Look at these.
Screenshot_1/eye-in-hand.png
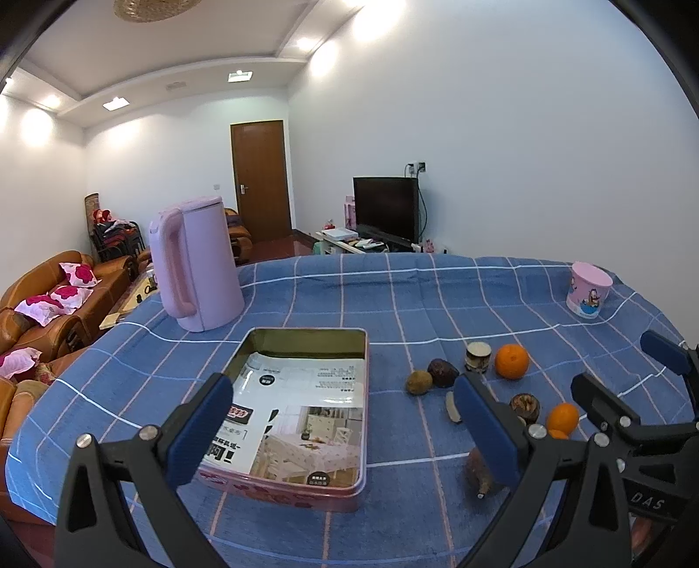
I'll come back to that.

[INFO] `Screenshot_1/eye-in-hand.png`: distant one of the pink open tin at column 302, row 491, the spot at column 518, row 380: spot at column 518, row 380
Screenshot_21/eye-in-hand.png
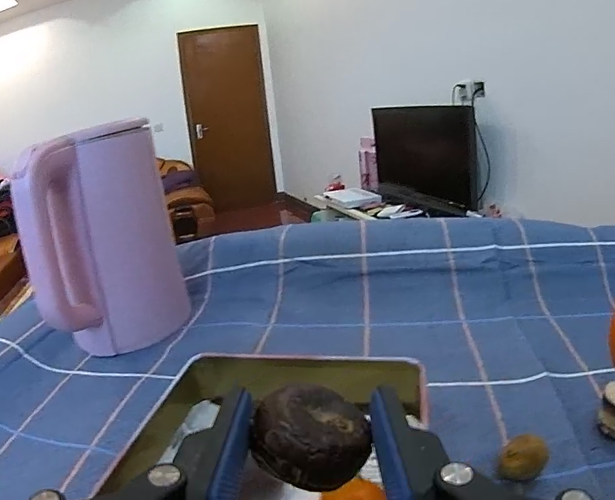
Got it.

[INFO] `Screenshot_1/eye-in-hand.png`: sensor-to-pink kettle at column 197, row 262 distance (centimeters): 36.9
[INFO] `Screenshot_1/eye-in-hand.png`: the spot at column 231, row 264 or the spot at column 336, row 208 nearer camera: spot at column 231, row 264
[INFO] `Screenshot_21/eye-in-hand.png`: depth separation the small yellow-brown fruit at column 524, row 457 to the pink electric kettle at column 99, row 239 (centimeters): 15.3
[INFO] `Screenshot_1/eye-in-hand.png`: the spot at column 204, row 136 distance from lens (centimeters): 313.0
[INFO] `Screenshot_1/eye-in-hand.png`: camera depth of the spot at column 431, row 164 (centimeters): 150.9
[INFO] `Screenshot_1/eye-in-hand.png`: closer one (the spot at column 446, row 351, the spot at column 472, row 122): spot at column 446, row 351
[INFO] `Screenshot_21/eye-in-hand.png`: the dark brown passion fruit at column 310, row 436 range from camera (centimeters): 10.0
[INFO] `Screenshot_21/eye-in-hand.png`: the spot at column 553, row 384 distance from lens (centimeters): 24.3
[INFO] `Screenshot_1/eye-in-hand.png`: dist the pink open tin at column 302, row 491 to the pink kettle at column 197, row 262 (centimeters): 35.3
